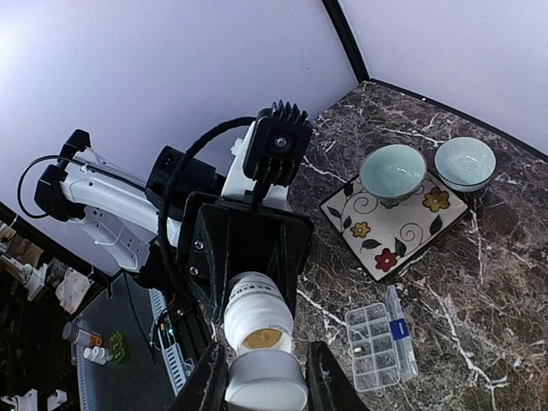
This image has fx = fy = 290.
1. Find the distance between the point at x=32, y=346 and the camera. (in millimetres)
Around 1869 mm.
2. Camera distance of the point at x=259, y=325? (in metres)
Around 0.115 m.
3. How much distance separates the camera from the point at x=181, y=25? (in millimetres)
Around 560 mm.
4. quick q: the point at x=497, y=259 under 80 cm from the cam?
Yes.
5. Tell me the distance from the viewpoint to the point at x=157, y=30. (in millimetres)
Around 544 mm.
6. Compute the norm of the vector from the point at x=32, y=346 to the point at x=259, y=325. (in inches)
Around 118.5 in.
